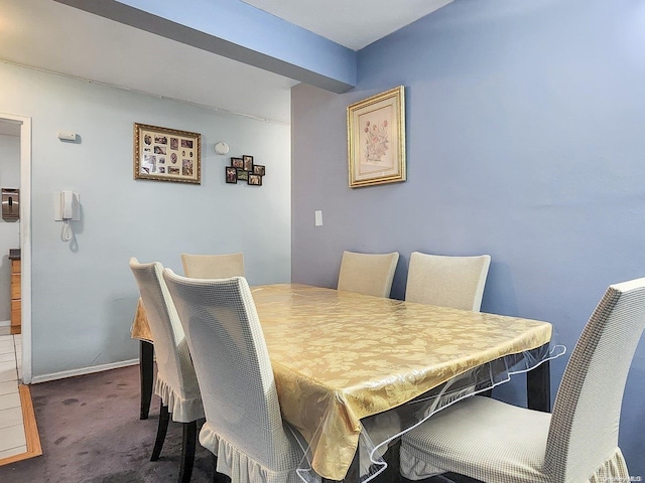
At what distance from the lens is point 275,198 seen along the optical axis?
171 inches

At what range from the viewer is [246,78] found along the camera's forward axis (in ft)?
10.5

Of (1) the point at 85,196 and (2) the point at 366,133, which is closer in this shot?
(2) the point at 366,133

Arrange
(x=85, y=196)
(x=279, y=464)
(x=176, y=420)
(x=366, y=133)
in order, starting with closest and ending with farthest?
(x=279, y=464)
(x=176, y=420)
(x=366, y=133)
(x=85, y=196)

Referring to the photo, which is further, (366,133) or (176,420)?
(366,133)

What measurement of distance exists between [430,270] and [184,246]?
2440 millimetres

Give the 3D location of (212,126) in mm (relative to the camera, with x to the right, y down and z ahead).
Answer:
(-1076, -1125, 3861)

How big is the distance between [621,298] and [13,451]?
8.57 feet

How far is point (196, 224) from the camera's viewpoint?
148 inches

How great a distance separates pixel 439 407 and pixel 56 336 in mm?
3115

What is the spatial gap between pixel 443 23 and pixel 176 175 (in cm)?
253

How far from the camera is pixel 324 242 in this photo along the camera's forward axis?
312cm

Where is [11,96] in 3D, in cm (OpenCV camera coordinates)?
(-226, -106, 288)

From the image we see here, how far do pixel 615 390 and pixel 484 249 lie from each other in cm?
113

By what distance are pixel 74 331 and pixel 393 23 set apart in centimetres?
325

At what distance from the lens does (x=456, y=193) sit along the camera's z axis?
2.22m

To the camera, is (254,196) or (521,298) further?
(254,196)

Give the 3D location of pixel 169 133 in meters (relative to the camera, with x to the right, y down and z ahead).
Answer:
(-1.38, -0.98, 3.57)

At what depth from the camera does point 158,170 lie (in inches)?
139

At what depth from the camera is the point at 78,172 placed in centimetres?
315

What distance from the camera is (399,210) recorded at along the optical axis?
8.34ft

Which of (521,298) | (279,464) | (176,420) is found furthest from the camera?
(521,298)

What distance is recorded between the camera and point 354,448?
836 millimetres
